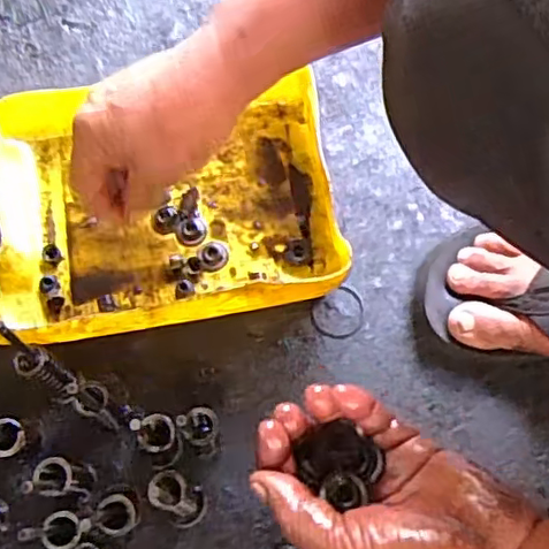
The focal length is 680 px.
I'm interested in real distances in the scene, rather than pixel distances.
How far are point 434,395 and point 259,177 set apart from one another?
20.8cm

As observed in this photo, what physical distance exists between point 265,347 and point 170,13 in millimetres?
310

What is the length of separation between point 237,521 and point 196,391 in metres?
0.09

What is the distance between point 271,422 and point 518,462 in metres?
0.23

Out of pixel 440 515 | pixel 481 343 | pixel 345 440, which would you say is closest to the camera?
pixel 440 515

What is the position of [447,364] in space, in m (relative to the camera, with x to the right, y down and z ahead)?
(0.123, 0.064, 0.489)

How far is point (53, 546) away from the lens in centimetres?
39.6

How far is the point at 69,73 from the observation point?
0.56 m

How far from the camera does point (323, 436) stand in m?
0.33

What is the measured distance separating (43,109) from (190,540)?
0.32 meters

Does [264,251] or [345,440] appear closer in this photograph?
[345,440]

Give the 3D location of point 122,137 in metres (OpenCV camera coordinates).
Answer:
(-0.080, -0.072, 0.352)

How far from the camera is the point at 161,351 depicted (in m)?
0.49

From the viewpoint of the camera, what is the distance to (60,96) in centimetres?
49.1

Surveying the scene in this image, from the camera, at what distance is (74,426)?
473 millimetres

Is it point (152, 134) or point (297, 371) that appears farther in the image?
point (297, 371)

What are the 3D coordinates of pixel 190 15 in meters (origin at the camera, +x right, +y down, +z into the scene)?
(-0.074, -0.229, 0.591)

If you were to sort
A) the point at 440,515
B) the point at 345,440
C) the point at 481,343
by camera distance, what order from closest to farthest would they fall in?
the point at 440,515 < the point at 345,440 < the point at 481,343

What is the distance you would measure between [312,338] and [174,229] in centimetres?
13.3

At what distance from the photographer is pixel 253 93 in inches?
13.48

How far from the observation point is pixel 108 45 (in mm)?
574

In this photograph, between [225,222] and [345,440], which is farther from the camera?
[225,222]

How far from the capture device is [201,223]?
20.27 inches
